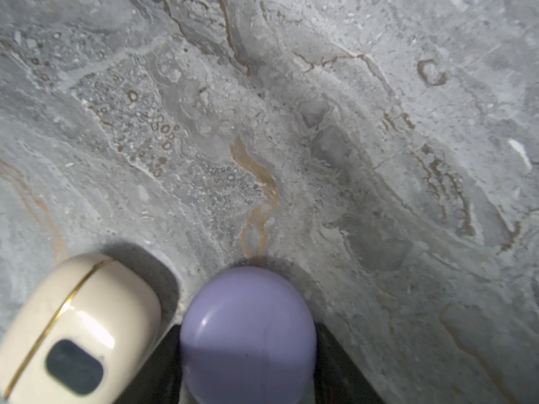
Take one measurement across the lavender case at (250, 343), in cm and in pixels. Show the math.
Real size ≈ 4.7 cm
Edges: (180, 343), (316, 343)
Apparent size = 316 - 180 = 136 px
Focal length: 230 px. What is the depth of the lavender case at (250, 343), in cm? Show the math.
Depth = focal length · real size / apparent size = 230 · 4.7 / 136 = 7.9 cm
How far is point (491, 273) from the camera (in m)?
0.100
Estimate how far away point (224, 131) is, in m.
0.105
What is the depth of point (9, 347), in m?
0.078
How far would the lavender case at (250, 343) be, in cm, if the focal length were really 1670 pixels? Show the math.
Depth = focal length · real size / apparent size = 1670 · 4.7 / 136 = 57.7 cm
